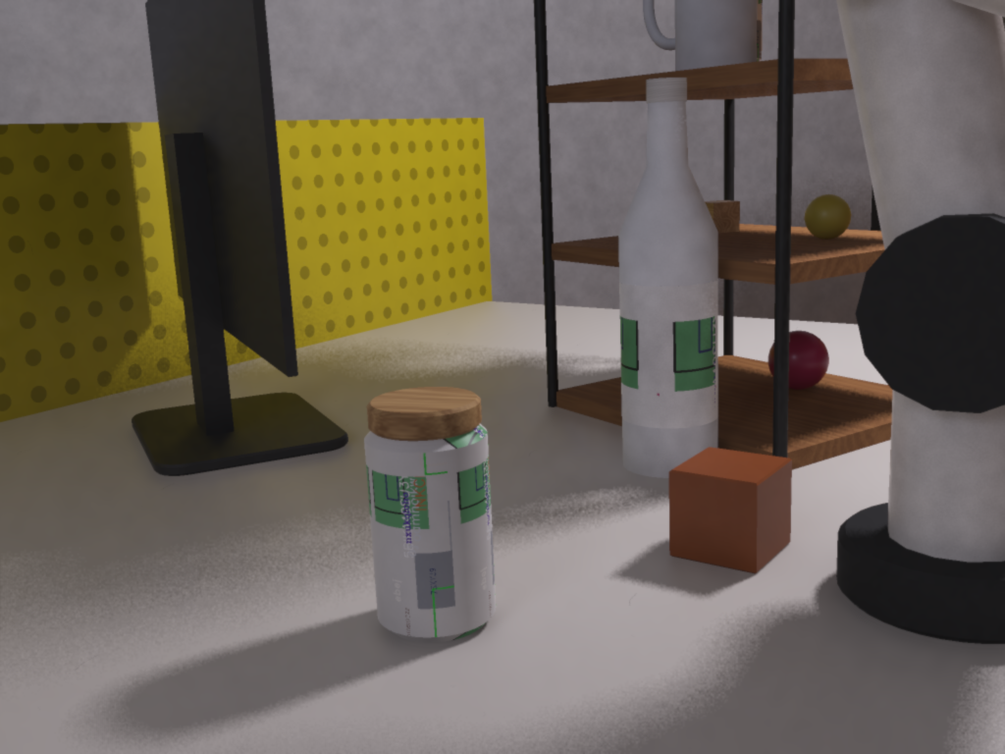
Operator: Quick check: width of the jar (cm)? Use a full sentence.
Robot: The physical width of the jar comes out to 6.4 cm.
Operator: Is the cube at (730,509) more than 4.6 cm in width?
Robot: Yes
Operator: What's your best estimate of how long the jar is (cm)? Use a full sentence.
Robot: Tip to tip, the jar measures about 13.6 cm.
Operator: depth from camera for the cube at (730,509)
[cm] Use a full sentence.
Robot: The cube at (730,509) has a depth from the camera of 62.6 cm.
